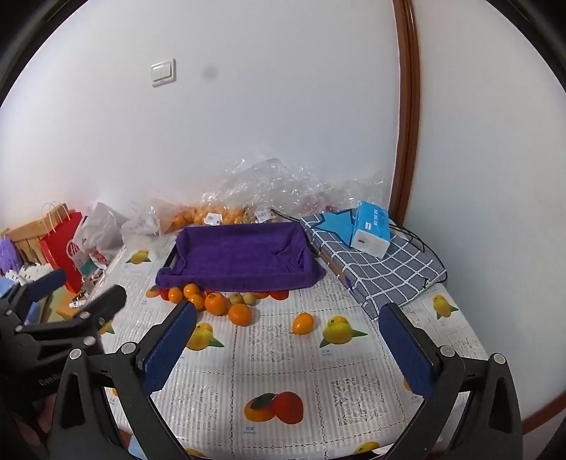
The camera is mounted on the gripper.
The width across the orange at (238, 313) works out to 4.3 centimeters.
